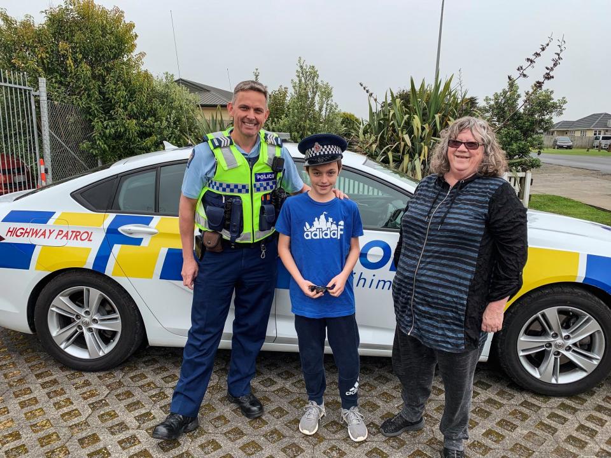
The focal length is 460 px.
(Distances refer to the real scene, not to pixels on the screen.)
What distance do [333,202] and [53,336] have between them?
2064mm

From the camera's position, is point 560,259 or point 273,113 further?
point 273,113

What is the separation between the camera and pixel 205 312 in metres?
2.44

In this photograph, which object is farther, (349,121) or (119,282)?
(349,121)

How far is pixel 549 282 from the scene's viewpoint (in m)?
2.58

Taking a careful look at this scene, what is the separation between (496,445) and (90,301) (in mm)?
2491

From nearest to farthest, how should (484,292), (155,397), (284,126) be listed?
(484,292) → (155,397) → (284,126)

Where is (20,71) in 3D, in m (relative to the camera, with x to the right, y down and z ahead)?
(-5.20, -2.87, 8.35)

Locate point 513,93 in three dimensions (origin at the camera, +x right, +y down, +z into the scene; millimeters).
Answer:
(3488, -2281, 7691)

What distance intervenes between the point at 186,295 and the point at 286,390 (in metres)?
0.86

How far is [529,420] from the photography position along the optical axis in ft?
8.45

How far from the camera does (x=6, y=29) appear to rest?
29.2 feet

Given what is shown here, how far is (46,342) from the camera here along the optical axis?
117 inches

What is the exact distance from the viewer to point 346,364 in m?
2.37

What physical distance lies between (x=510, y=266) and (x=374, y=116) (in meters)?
5.71

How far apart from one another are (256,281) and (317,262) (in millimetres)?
415

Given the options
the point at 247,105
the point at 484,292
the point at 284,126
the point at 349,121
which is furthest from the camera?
the point at 349,121

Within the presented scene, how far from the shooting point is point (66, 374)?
9.78ft

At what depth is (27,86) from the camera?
711cm

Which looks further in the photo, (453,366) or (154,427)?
(154,427)

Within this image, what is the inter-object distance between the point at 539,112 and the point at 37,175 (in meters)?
8.39

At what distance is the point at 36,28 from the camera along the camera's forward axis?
823cm

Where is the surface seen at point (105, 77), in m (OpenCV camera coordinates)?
(-3.46, -2.63, 7.95)
